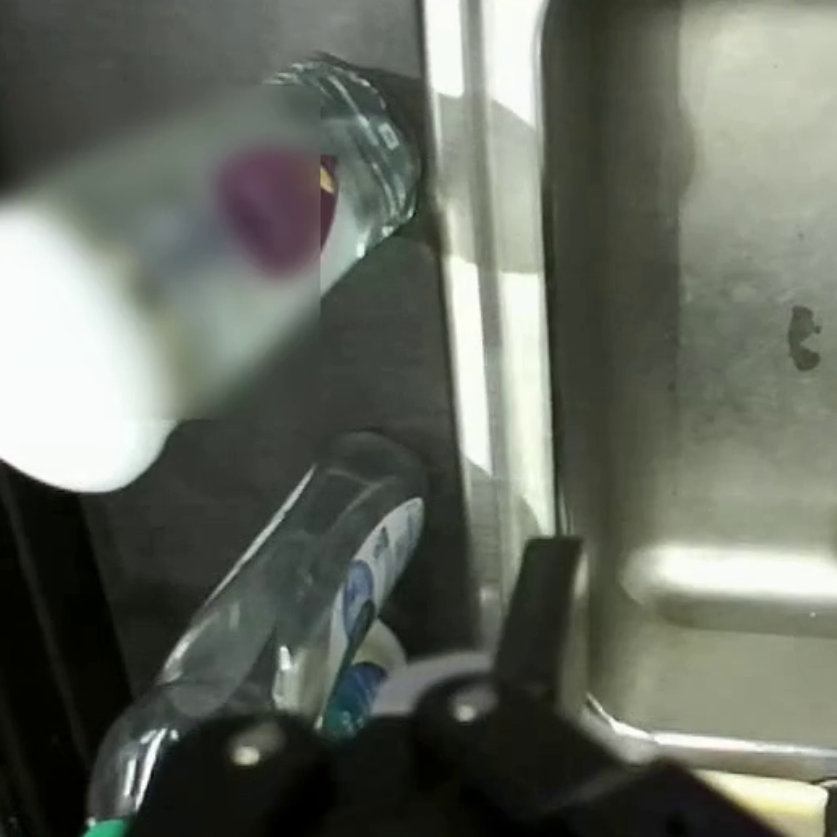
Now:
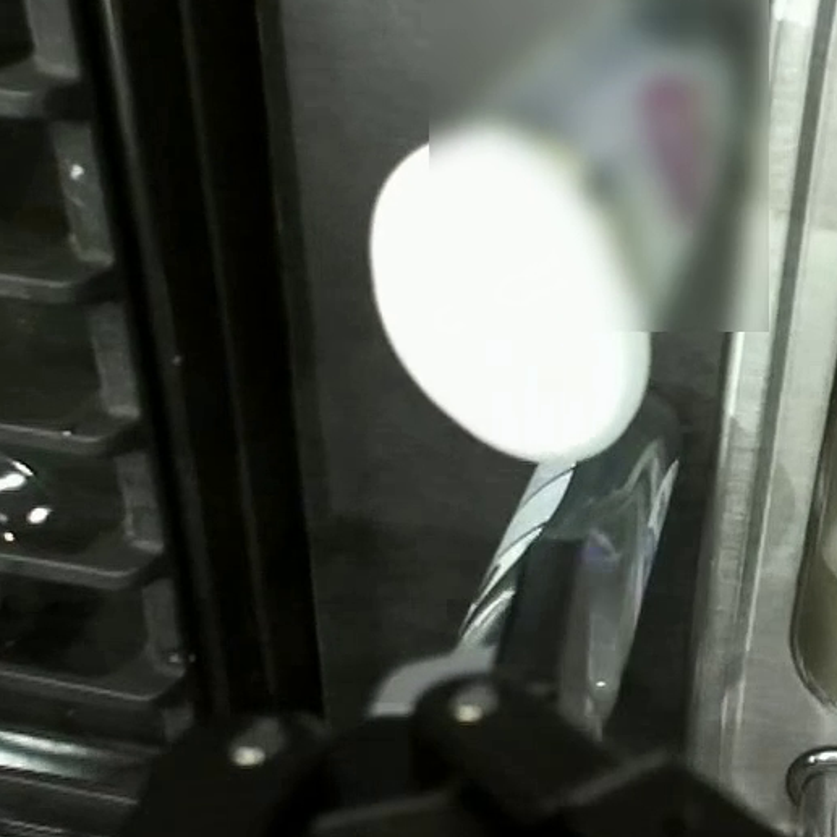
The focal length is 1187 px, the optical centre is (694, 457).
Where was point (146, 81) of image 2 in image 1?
out of view
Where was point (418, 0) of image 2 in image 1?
[121, 100]
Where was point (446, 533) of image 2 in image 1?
hidden
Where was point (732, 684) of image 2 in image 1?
hidden
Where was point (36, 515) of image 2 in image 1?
out of view
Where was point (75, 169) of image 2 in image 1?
out of view
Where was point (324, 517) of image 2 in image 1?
[121, 582]
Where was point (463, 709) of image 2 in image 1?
on the gripper
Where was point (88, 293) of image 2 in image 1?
out of view
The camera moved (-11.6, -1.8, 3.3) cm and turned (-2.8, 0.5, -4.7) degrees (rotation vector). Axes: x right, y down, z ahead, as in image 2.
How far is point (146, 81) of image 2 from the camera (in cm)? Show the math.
Match in image 1: out of view, so can't triangulate
Depth by eye ≈ 38.0 cm
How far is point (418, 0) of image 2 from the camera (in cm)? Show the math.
Match in image 1: (121, 100)
Lens distortion: small
Corrected for the turn = (121, 100) rotated by (2.8, -0.5, 4.7) degrees = (133, -13)
Parallax in x = 133 − 418 = -285 px
Pixels from centre = 133 − 694 = -561 px
Depth = (focal length × move right − pixels from centre × move ahead) ÷ parallax = (1187 × (-11.6) − (-561) × 3.3) ÷ (-285) = (-13769.2 − (-1851.3)) ÷ (-285) = -11917.9 ÷ (-285) = 41.8 cm
